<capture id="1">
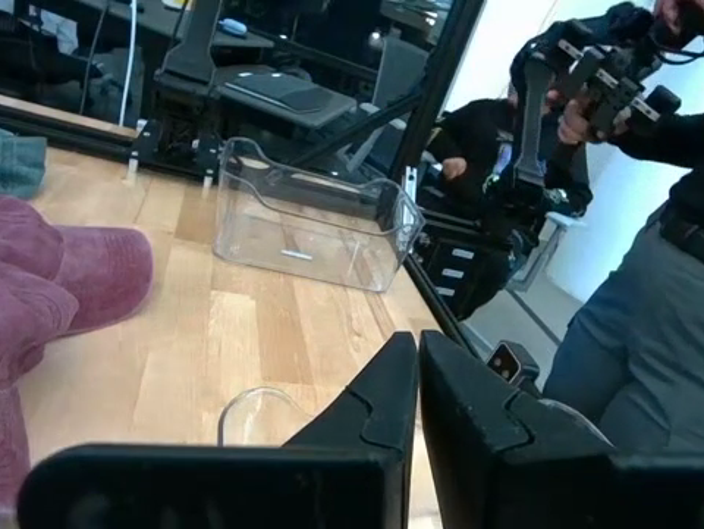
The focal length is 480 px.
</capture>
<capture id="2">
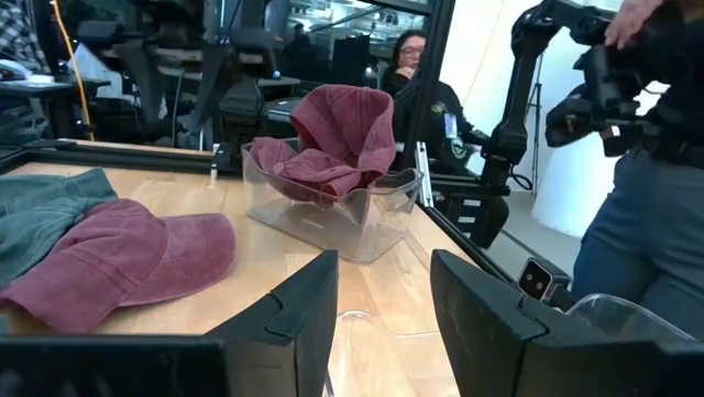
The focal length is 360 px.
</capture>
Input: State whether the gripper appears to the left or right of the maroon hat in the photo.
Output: right
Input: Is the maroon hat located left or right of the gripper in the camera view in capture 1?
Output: left
